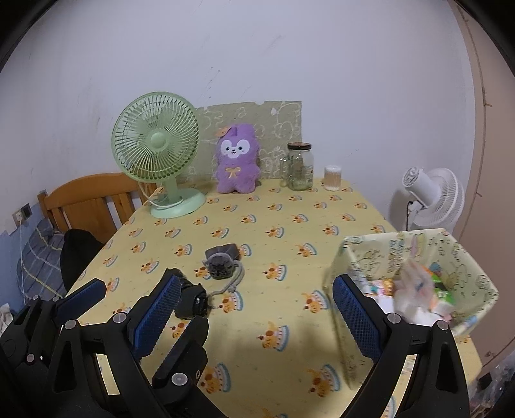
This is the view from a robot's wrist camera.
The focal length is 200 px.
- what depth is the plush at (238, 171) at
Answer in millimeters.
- About 577 mm
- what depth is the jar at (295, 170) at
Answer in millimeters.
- About 573 mm
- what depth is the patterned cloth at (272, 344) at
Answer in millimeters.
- About 204 mm
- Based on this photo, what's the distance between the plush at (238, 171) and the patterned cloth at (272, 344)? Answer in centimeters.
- About 48.1 cm
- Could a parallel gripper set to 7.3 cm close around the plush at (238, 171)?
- No
